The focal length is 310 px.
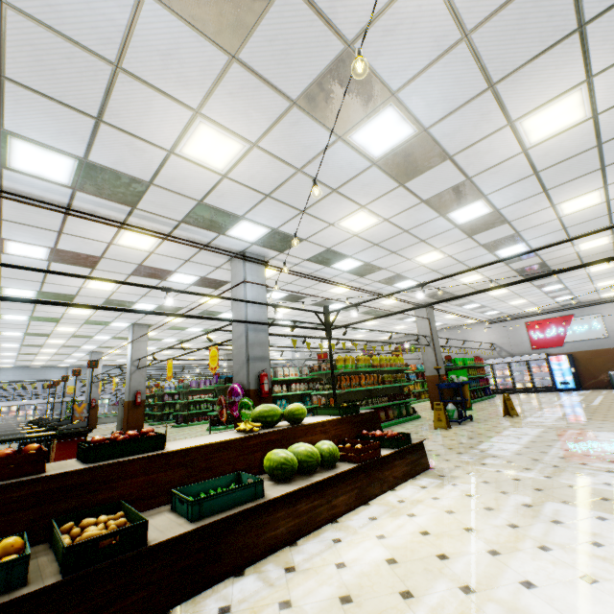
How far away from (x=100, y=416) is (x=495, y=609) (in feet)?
94.8

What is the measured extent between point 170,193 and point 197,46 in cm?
267

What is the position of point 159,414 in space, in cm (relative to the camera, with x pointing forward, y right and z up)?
(1934, -928, -680)

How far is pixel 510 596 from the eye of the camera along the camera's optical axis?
6.98 ft

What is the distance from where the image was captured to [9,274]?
319 inches

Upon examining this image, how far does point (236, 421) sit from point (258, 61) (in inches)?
264

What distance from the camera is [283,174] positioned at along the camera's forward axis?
518 cm

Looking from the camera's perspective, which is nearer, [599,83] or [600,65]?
[600,65]

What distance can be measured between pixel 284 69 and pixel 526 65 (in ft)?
9.49

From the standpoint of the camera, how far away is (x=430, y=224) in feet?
24.1

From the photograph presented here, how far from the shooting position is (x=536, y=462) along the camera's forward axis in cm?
504

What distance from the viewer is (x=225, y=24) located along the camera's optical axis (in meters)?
3.01

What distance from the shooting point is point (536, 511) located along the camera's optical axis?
3.34m

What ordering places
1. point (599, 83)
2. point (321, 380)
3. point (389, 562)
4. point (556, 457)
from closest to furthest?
point (389, 562)
point (599, 83)
point (556, 457)
point (321, 380)

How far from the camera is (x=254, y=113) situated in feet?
13.1

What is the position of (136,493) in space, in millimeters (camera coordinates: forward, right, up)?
(3023, -1677, -1838)

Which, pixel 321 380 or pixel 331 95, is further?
pixel 321 380

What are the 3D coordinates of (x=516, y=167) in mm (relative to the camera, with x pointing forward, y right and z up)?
(5512, 3763, 2506)

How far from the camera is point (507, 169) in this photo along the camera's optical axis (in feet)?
18.2

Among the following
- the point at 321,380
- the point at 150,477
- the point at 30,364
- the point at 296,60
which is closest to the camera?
the point at 150,477

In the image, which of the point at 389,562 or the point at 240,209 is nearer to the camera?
the point at 389,562

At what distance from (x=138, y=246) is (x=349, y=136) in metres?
5.39

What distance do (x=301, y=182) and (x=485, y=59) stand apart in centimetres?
294
